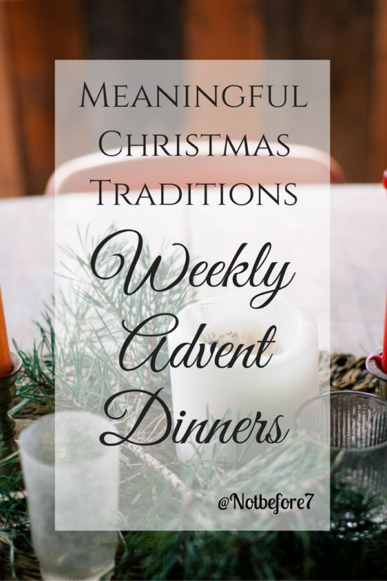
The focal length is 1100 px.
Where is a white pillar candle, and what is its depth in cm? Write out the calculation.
Location: (239, 378)
Opposite edges: (177, 453), (297, 308)
Apparent size = √((297 − 177)² + (453 − 308)²) = 188 px
True size ≈ 13.1 cm
Depth = focal length × true size / apparent size = 1100 × 13.1 / 188 = 76.6 cm
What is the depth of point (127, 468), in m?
0.779
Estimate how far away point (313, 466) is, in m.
0.710
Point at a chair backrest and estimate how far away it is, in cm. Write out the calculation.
Location: (196, 169)
Opposite edges: (51, 177), (337, 164)
Apparent size = √((337 − 51)² + (177 − 164)²) = 286 px
True size ≈ 35.4 cm
Depth = focal length × true size / apparent size = 1100 × 35.4 / 286 = 136.2 cm
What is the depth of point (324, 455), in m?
0.705
